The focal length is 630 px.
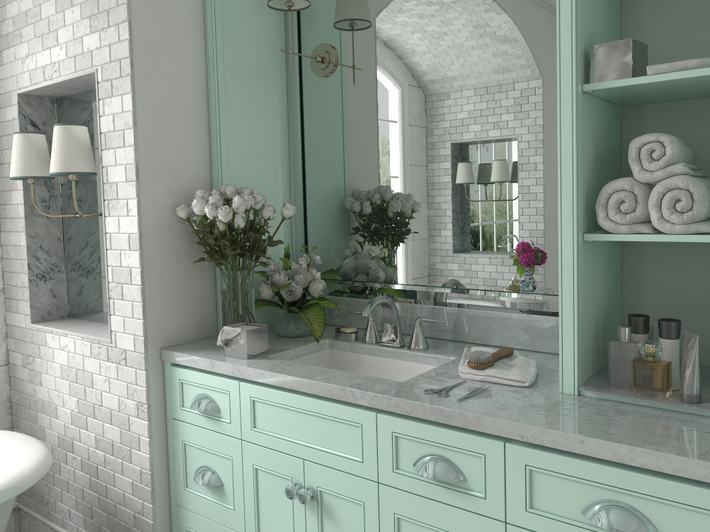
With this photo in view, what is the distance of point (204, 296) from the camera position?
8.74 feet

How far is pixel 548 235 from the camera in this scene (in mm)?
2223

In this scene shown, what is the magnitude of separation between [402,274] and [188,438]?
1065 mm

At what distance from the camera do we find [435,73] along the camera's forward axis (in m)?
2.44

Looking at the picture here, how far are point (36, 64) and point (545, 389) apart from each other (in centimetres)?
253

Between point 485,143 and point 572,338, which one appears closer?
point 572,338

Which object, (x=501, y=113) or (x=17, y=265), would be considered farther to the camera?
(x=17, y=265)

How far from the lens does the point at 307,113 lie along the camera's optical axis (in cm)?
287

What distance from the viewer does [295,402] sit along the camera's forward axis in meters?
2.07

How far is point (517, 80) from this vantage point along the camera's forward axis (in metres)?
2.23

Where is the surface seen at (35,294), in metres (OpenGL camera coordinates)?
(-1.54, -0.14, -3.02)

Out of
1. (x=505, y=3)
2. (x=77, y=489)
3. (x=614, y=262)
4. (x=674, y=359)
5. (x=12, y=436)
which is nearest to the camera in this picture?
(x=674, y=359)

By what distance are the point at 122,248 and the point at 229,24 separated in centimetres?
104

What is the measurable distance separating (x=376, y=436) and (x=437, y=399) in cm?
23

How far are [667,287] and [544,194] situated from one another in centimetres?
50

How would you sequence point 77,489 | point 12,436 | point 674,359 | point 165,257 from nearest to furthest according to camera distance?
1. point 674,359
2. point 165,257
3. point 12,436
4. point 77,489

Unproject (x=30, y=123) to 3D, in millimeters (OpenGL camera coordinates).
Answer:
(-1544, 678, -2957)

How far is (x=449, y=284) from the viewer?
2.49m

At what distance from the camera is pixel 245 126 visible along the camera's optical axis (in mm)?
2720

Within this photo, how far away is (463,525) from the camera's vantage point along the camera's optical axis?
172cm

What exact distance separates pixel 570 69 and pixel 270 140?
1.51 meters

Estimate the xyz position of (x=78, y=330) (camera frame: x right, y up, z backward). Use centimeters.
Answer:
(-124, -29, -282)
